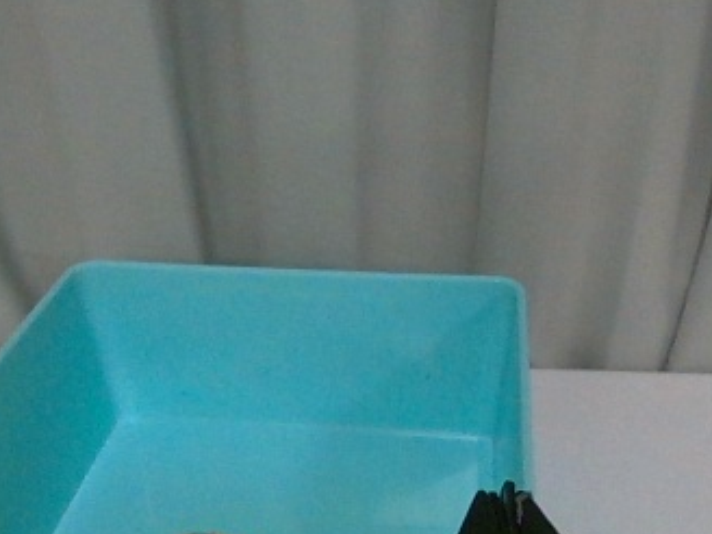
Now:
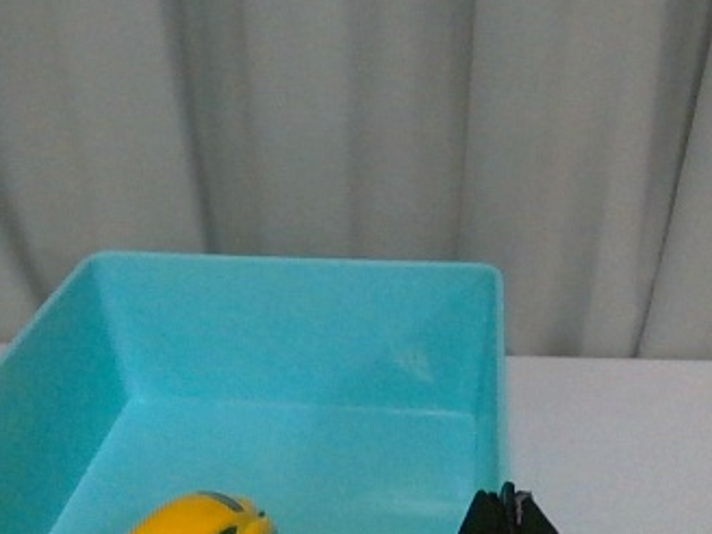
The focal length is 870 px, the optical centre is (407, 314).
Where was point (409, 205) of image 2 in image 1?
[423, 208]
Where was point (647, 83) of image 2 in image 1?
[689, 78]
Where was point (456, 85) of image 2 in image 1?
[477, 79]
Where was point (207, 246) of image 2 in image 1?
[203, 252]
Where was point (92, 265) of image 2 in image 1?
[77, 276]
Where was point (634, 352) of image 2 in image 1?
[665, 366]
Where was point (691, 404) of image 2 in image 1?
out of view
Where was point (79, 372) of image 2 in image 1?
[62, 394]
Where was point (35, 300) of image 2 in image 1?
[21, 307]
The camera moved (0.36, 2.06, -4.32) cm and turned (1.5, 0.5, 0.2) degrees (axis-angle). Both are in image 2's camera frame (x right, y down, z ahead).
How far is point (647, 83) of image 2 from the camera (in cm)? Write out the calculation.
Match in image 1: (689, 78)
Lens distortion: small
Corrected for the turn = (689, 78) rotated by (-1.5, -0.5, -0.2) degrees = (678, 102)
Parallax in x = 678 − 647 = 31 px
Pixels from centre = 678 − 407 = 271 px
Depth = (focal length × move right − pixels from centre × move ahead) ÷ parallax = (870 × 0.36 − 271 × (-4.32)) ÷ 31 = (313.2 − (-1170.72)) ÷ 31 = 1483.92 ÷ 31 = 47.9 cm
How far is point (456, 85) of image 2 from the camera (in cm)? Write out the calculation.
Match in image 1: (477, 79)
Lens distortion: small
Corrected for the turn = (477, 79) rotated by (-1.5, -0.5, -0.2) degrees = (468, 103)
Parallax in y = 103 − 85 = 18 px
Pixels from centre = 103 − 314 = -211 px
Depth = (focal length × move down − pixels from centre × move ahead) ÷ parallax = (870 × 2.06 − (-211) × (-4.32)) ÷ 18 = (1792.2 − 911.52) ÷ 18 = 880.68 ÷ 18 = 48.9 cm
